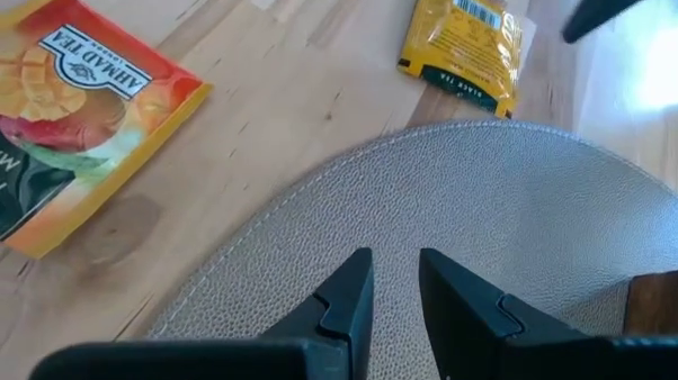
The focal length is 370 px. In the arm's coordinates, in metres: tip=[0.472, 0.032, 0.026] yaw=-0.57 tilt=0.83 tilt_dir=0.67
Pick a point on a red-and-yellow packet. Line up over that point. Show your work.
Red-and-yellow packet: at (98, 98)
Going straight down, the gripper lands at: (368, 279)
Error right in the image: about -0.097 m
Error up in the image: about 0.051 m
Image right, in the arm's axes = (cos(yaw), sin(yaw)) = (cos(-0.57), sin(-0.57)) = (0.842, -0.540)
Image up, in the arm's axes = (-sin(yaw), cos(yaw)) = (0.540, 0.842)
Move = error right * image right + error up * image up = -0.097 * (0.842, -0.540) + 0.051 * (0.540, 0.842) = (-0.054, 0.095) m
New position = tip + move = (0.472, 0.032) + (-0.054, 0.095) = (0.418, 0.127) m
Distance to move = sqrt((-0.054)^2 + 0.095^2) = 0.109 m
Lined up before moving (within 0.02 m)? 0.109 >= 0.02, so no
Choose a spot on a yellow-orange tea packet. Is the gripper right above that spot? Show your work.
Yellow-orange tea packet: at (462, 47)
Going straight down, the gripper lands at: (368, 279)
Error right in the image: about 0.045 m
Error up in the image: about 0.117 m
Image right, in the arm's axes = (cos(yaw), sin(yaw)) = (cos(-0.57), sin(-0.57)) = (0.842, -0.540)
Image up, in the arm's axes = (-sin(yaw), cos(yaw)) = (0.540, 0.842)
Move = error right * image right + error up * image up = 0.045 * (0.842, -0.540) + 0.117 * (0.540, 0.842) = (0.101, 0.074) m
New position = tip + move = (0.472, 0.032) + (0.101, 0.074) = (0.573, 0.106) m
Distance to move = sqrt(0.101^2 + 0.074^2) = 0.125 m
Lined up (within 0.02 m)? 0.125 >= 0.02, so no
